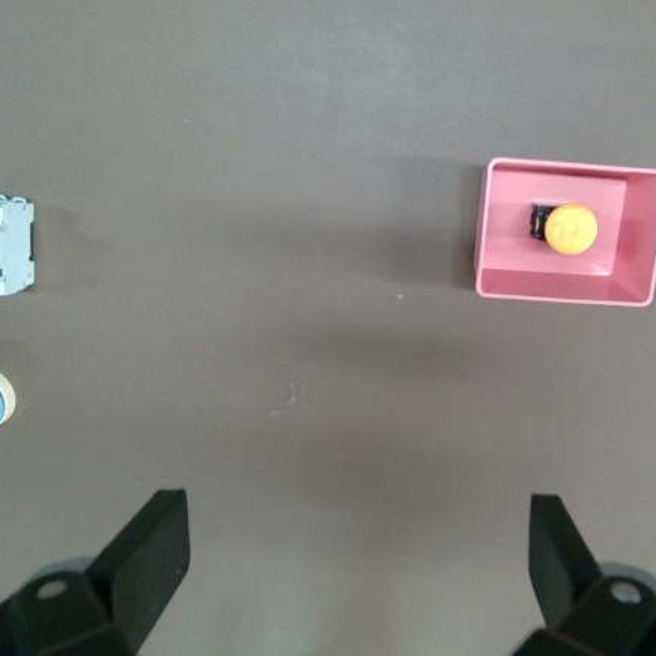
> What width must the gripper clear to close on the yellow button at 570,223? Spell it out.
Four centimetres
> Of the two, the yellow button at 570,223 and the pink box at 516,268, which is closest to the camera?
The yellow button
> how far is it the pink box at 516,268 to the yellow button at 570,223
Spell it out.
Nine centimetres
